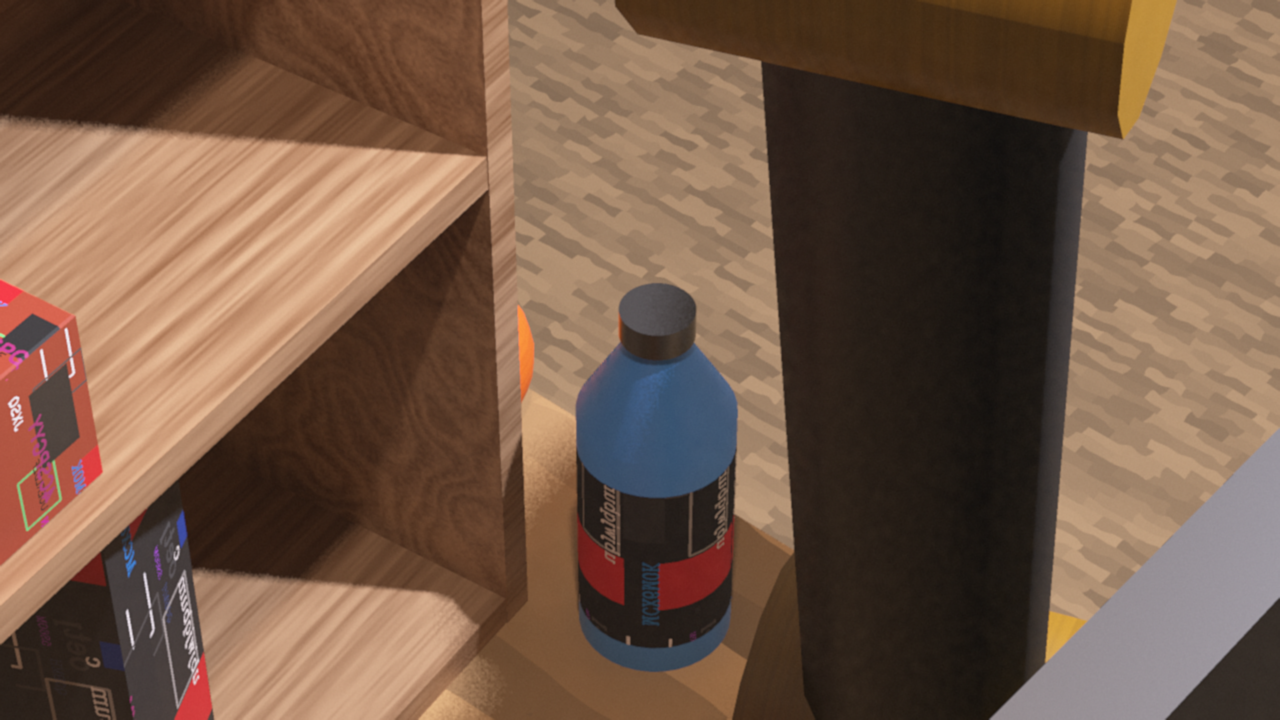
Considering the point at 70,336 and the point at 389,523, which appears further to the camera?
the point at 389,523

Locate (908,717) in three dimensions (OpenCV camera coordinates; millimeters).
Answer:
(78, 104, 858)

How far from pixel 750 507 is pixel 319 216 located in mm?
1159

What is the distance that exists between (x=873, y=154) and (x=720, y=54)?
1952 mm

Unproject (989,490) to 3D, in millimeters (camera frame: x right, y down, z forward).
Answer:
(90, 33, 755)

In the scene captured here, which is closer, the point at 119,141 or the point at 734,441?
the point at 119,141

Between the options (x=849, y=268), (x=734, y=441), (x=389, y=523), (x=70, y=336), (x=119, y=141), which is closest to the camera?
(x=849, y=268)

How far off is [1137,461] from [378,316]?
1.154m

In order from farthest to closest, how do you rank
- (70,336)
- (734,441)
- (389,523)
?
(389,523) → (734,441) → (70,336)

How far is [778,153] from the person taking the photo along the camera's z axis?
67.0 centimetres

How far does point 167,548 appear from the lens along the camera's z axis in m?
1.049

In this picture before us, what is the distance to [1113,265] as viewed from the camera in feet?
7.794

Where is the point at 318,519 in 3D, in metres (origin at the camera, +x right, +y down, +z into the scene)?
(-0.138, 0.069, 1.270)

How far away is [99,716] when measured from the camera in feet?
3.426

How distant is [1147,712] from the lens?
445 mm

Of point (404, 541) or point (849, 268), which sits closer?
point (849, 268)

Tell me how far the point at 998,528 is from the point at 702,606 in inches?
17.44

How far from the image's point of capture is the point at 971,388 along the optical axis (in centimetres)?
71.3

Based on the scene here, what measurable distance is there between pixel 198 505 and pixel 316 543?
57 mm

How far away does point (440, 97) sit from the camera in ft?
3.500

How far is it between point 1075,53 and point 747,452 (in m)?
1.656

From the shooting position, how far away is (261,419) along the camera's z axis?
1.261 metres

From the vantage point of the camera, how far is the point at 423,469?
3.984 ft
